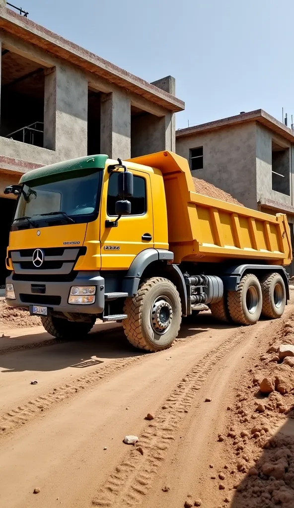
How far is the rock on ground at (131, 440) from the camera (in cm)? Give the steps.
Opposite edges: (123, 439), (138, 440)
True size ~ 11.7 cm
Size in pixels = sqrt((138 - 123)**2 + (440 - 439)**2) = 15 px
Focal length ~ 400 px
Depth = focal length * true size / size in pixels = 400 * 11.7 / 15 = 312.0 cm
